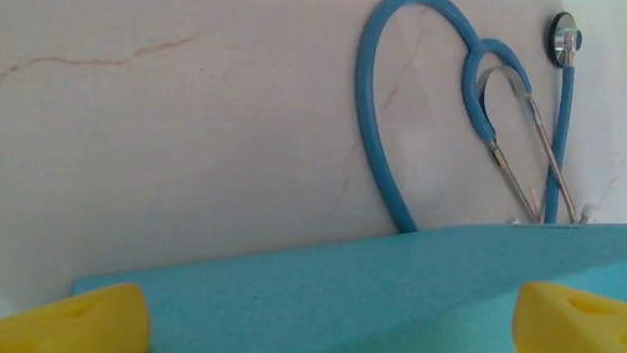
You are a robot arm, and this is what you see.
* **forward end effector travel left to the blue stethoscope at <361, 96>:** 17.6cm.
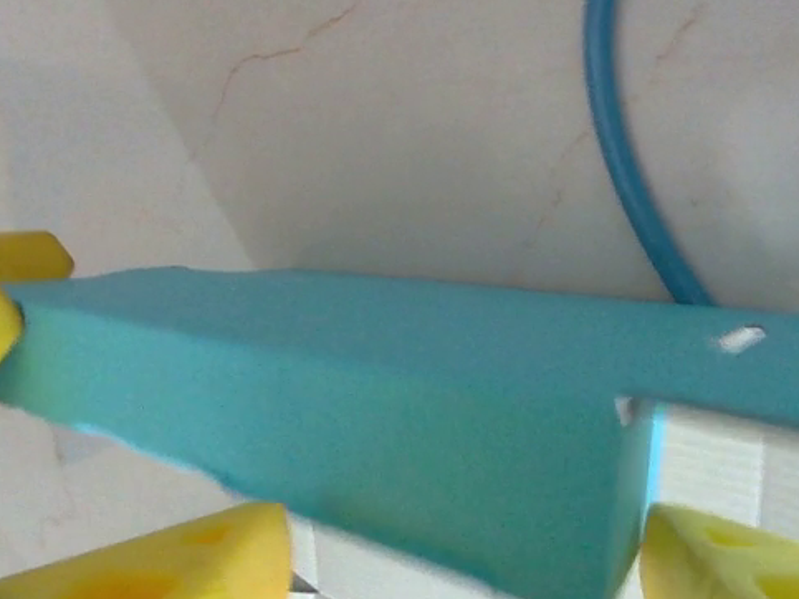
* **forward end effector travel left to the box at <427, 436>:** 0.6cm.
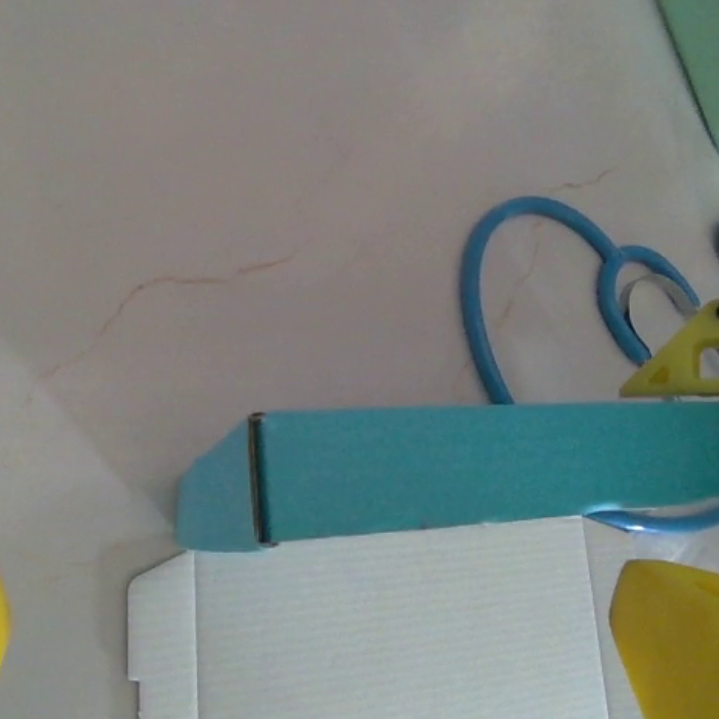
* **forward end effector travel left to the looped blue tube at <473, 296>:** 22.2cm.
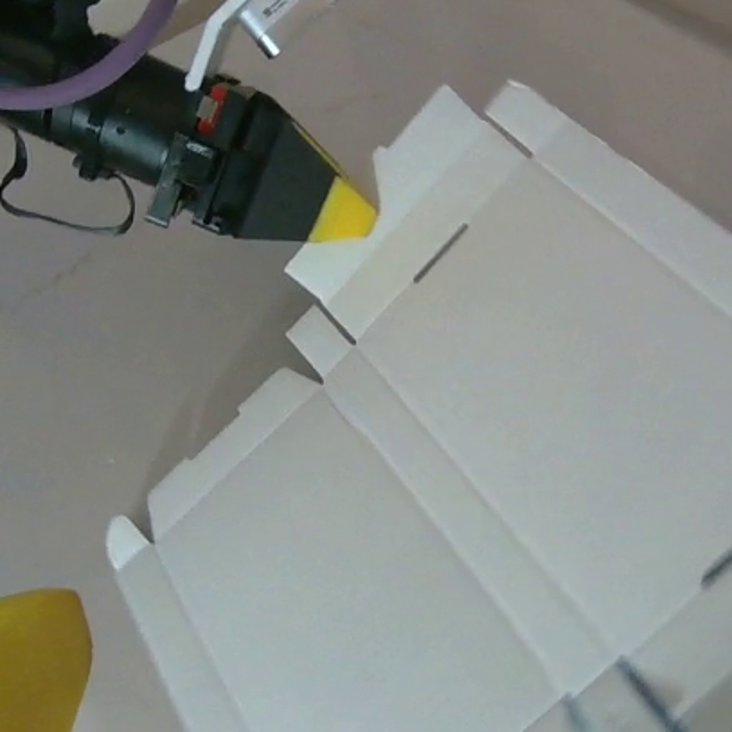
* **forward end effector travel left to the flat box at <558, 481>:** 18.9cm.
